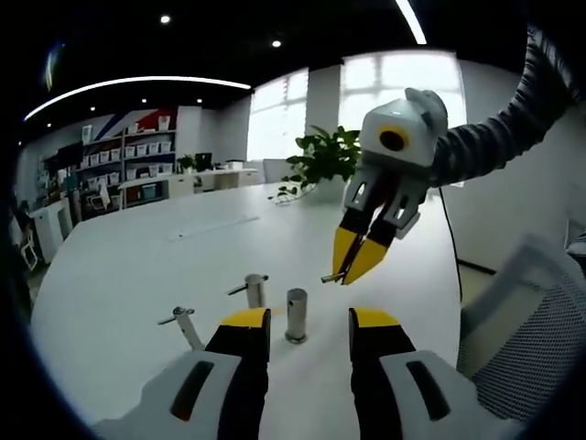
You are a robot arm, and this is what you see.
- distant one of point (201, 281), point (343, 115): point (343, 115)
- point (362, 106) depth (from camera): 229 centimetres
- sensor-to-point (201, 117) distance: 436 centimetres
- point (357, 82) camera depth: 221 centimetres
